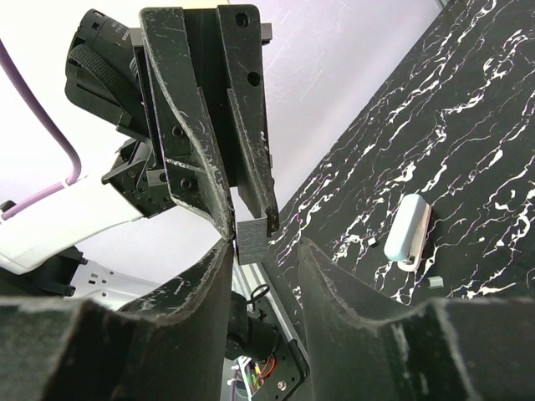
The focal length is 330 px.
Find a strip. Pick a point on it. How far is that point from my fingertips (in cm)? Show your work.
Where the fingertips would meet: pixel (266, 246), depth ≈ 14.9 cm
Strip: pixel (263, 251), depth ≈ 13.5 cm
Ahead = object depth - fingertip depth = 13.5 - 14.9 = -1.4 cm
Right of the fingertips ≈ -0.1 cm
Down from the fingertips ≈ 0.0 cm
Distance = √(ahead² + right² + down²) = √((-1.4)² + (-0.1)² + 0.0²) = 1.4 cm
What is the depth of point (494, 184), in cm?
42.3
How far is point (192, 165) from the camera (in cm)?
17.9
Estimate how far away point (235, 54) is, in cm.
16.9
